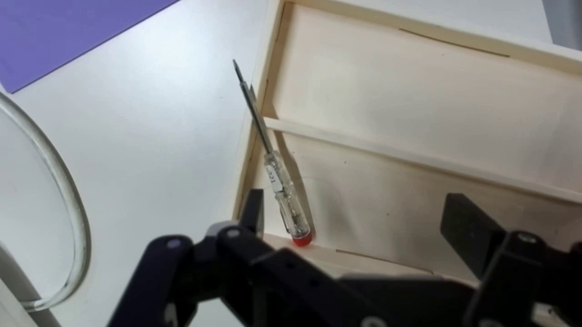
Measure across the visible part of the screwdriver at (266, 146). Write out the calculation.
Actual size ≈ 14.4 cm
Endpoints: (233, 59), (304, 245)
Size in the image = √((304 - 233)² + (245 - 59)²) = 199 px
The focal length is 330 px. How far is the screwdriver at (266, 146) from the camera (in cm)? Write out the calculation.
Distance = focal length · actual size / size in the image = 330 · 14.4 / 199 = 23.9 cm
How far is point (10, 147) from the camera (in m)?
0.251
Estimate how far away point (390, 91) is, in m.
0.239
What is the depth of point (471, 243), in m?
0.136
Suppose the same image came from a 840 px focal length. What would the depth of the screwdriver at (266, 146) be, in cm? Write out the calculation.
Distance = focal length · actual size / size in the image = 840 · 14.4 / 199 = 60.8 cm
